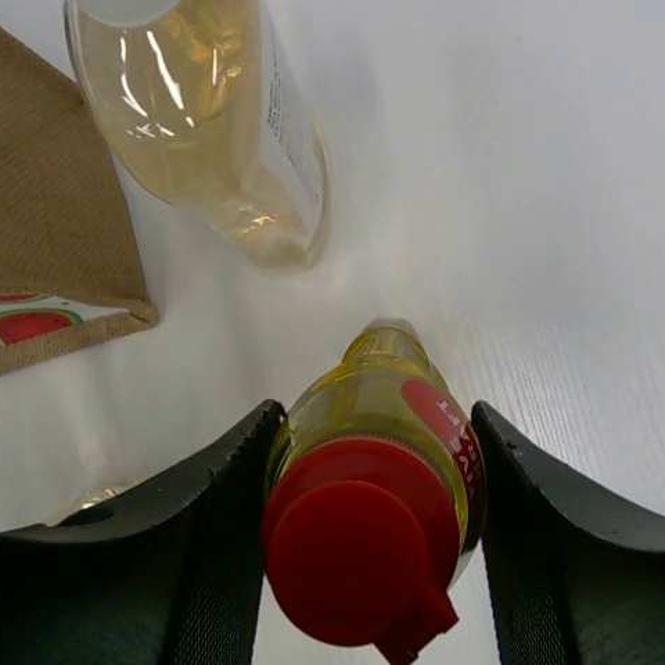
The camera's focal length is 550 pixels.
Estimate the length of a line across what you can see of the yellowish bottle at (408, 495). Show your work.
Real size ≈ 4.4 cm
Endpoints: (271, 457), (483, 516)
Apparent size = √((483 − 271)² + (516 − 457)²) = 220 px
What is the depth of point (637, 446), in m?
0.27
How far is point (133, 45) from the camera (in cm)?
13.0
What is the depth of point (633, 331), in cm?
27.9
